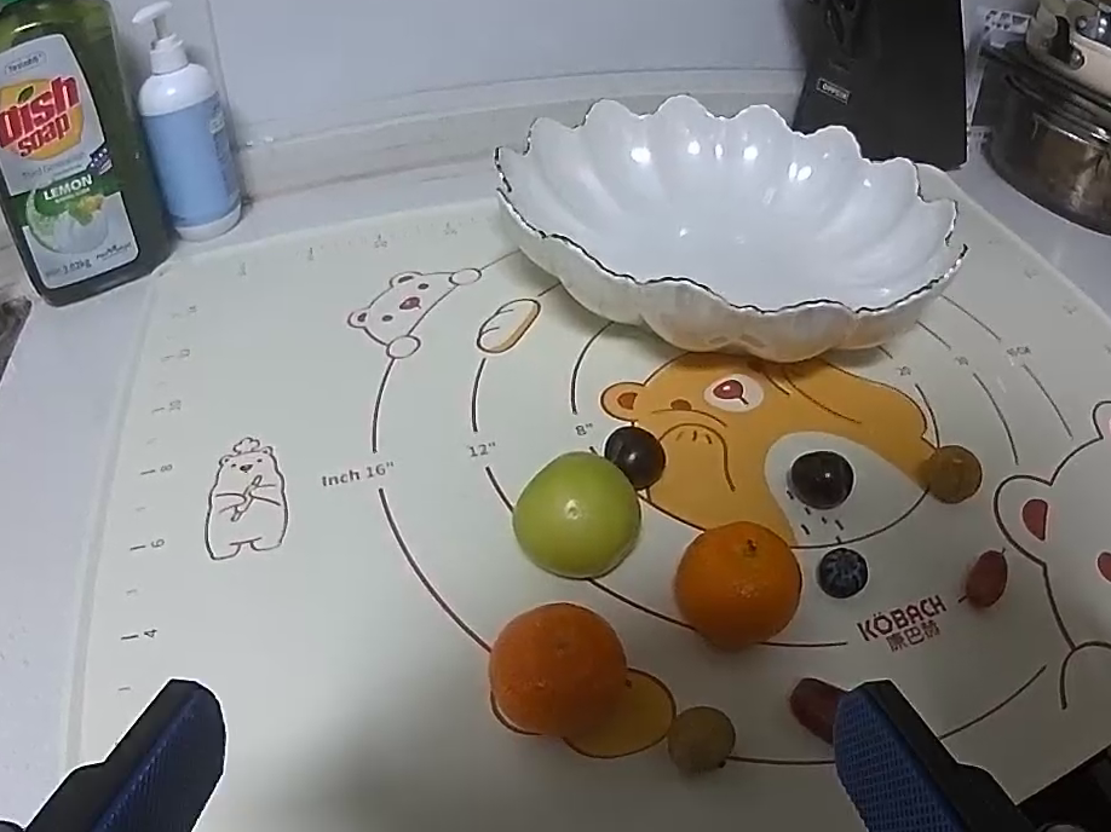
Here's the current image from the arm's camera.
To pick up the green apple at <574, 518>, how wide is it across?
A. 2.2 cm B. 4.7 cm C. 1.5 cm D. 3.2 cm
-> B
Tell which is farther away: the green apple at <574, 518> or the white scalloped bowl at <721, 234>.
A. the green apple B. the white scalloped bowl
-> B
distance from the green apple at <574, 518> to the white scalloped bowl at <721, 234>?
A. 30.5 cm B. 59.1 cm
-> A
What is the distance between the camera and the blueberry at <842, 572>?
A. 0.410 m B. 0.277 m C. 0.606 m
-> B
